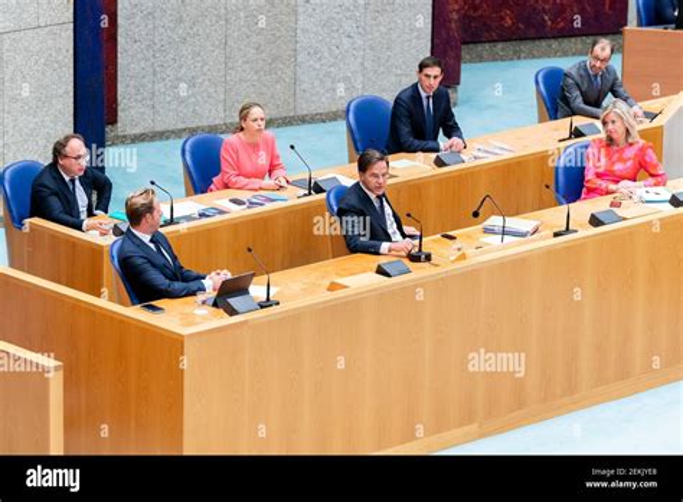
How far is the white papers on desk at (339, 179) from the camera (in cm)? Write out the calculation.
Edge pixels: (318, 177), (353, 183)
Actual size across the line of sight: about 20.6 cm
Apparent size = sqrt((353 - 318)^2 + (183 - 177)^2) = 36 px
Focal length: about 3500 px
Depth = focal length * actual size / apparent size = 3500 * 20.6 / 36 = 2002.8 cm
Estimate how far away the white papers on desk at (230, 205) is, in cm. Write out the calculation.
Edge pixels: (215, 200), (242, 210)
Actual size across the line of sight: about 16.0 cm
Apparent size = sqrt((242 - 215)^2 + (210 - 200)^2) = 29 px
Depth = focal length * actual size / apparent size = 3500 * 16.0 / 29 = 1931.0 cm
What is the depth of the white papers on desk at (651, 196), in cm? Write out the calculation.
Edge pixels: (636, 195), (671, 195)
Actual size across the line of sight: about 20.0 cm
Apparent size = 671 - 636 = 35 px
Depth = focal length * actual size / apparent size = 3500 * 20.0 / 35 = 2000.0 cm
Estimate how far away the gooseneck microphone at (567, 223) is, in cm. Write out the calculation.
Edge pixels: (548, 184), (557, 237)
Actual size across the line of sight: about 27.5 cm
Apparent size = sqrt((557 - 548)^2 + (237 - 184)^2) = 54 px
Depth = focal length * actual size / apparent size = 3500 * 27.5 / 54 = 1782.4 cm
